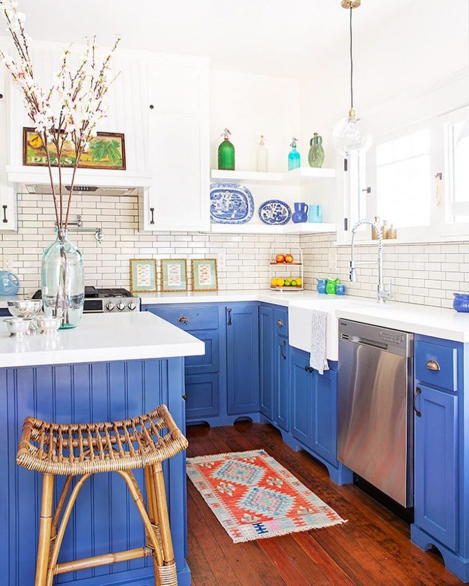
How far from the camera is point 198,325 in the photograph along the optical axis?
13.1 feet

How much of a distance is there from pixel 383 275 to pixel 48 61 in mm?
2793

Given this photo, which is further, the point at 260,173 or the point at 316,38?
the point at 260,173

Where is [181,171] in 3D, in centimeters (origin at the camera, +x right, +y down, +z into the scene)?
(-41, -93, 419)

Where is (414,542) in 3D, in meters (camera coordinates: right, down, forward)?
(0.79, 1.09, 2.38)

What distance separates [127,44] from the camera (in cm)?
394

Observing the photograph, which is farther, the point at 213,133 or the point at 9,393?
the point at 213,133

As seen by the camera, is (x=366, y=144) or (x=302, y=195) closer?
(x=366, y=144)

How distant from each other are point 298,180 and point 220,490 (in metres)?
2.58

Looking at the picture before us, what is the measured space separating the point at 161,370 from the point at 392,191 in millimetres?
2205

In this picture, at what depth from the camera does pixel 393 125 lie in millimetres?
3465

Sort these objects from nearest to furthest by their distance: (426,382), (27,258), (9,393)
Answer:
1. (9,393)
2. (426,382)
3. (27,258)

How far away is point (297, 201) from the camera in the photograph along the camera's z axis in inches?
191

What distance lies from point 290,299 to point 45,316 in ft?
5.87

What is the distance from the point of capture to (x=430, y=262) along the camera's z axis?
3.18 m

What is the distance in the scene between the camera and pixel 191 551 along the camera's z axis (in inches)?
92.7

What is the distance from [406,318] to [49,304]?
1.58 metres

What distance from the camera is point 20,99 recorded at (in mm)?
3820

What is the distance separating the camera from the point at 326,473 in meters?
3.15

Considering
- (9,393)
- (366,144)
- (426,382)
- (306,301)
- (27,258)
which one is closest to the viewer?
(9,393)

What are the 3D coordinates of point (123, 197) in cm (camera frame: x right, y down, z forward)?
(-90, -78, 441)

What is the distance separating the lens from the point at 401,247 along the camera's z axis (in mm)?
3432

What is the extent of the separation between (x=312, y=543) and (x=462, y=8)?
2.77 meters
